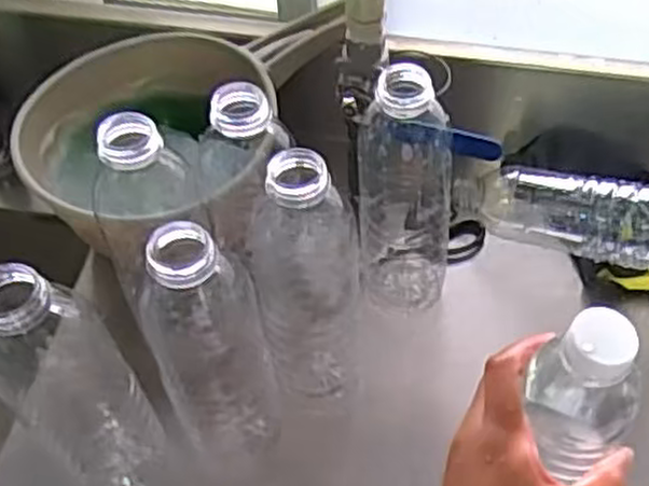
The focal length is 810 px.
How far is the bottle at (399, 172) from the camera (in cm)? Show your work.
Endpoints: (404, 61), (404, 311)
Real size ≈ 16.8 cm
Apparent size = 311 - 61 = 250 px
Depth = focal length · real size / apparent size = 810 · 16.8 / 250 = 54.4 cm
